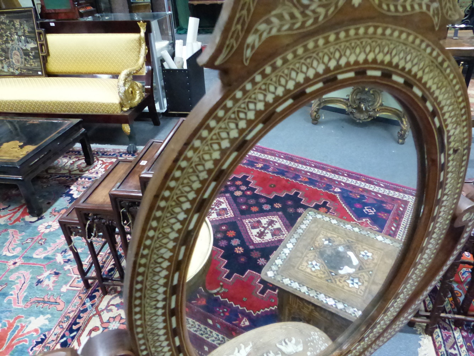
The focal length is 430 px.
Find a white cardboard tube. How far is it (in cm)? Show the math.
Position in the image: (192, 30)
Edge pixels: (189, 44), (194, 17)
Apparent size = √((194 − 189)² + (44 − 17)²) = 27 px
Physical size ≈ 22.1 cm
Distance from the camera = focal length × physical size ÷ apparent size = 430 × 22.1 ÷ 27 = 352.0 cm
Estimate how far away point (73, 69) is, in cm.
352.2
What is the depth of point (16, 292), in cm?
207.4
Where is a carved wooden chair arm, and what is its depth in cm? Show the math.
Position in the image: (127, 80)
Edge pixels: (125, 110), (145, 24)
Apparent size = √((145 − 125)² + (110 − 24)²) = 88 px
Physical size ≈ 64.7 cm
Distance from the camera = focal length × physical size ÷ apparent size = 430 × 64.7 ÷ 88 = 316.1 cm
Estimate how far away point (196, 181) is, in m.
0.814
